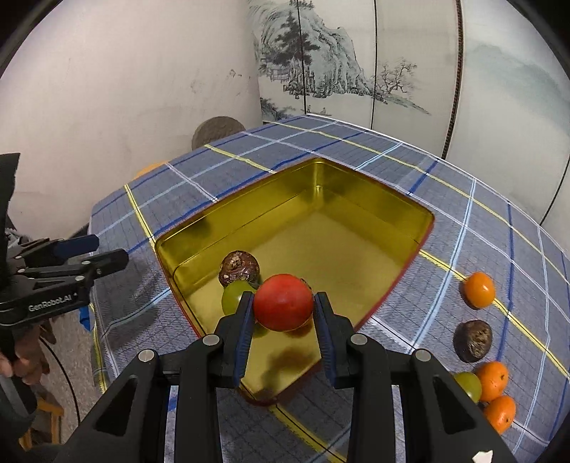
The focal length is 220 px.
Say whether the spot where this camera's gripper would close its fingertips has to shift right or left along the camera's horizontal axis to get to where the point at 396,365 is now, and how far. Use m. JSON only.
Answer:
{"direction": "right", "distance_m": 0.041}

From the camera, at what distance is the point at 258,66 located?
1267 millimetres

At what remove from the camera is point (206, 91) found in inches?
49.54

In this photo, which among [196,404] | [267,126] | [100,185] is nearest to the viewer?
[196,404]

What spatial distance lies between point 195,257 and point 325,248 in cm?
14.3

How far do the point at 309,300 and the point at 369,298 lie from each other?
10.3cm

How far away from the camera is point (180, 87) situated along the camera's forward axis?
112.4cm

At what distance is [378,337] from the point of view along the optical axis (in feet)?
0.521

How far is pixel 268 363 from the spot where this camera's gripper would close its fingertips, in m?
0.064

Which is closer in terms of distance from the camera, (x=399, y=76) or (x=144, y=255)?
(x=144, y=255)

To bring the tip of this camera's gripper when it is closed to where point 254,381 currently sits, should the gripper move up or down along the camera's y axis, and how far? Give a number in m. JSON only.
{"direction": "down", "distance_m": 0.070}

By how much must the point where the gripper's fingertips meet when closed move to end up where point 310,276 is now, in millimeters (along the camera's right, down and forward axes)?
(25, -3, 78)

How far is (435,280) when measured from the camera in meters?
0.189

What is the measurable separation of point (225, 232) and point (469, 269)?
0.299 metres

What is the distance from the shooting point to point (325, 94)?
106.6 centimetres

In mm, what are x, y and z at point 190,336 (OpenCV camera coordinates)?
(-82, 83, 170)

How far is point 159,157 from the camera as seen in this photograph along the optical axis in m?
1.334

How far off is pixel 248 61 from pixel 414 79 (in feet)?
4.214

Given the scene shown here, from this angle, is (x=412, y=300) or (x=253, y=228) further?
(x=253, y=228)

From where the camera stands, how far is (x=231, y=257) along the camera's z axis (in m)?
0.194

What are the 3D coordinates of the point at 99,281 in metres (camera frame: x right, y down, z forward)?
(-0.239, 0.052, 0.208)

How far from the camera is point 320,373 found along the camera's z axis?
0.144 m

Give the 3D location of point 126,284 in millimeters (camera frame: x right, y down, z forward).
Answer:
(-186, 50, 209)

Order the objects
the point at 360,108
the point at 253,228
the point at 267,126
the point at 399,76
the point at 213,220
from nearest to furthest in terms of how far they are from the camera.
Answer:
the point at 213,220, the point at 253,228, the point at 267,126, the point at 399,76, the point at 360,108

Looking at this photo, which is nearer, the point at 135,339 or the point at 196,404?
the point at 196,404

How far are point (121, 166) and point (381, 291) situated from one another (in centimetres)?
168.8

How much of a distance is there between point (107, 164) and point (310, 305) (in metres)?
1.689
